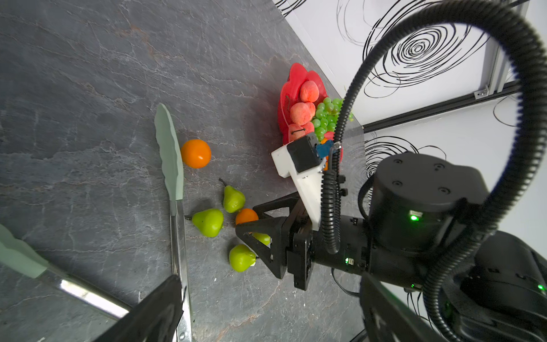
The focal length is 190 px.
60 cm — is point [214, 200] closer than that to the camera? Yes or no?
Yes
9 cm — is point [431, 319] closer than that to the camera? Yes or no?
No
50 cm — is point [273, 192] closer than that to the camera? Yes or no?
Yes
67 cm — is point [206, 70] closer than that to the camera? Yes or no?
Yes
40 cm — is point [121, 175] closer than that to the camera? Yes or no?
Yes
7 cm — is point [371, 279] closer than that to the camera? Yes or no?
No
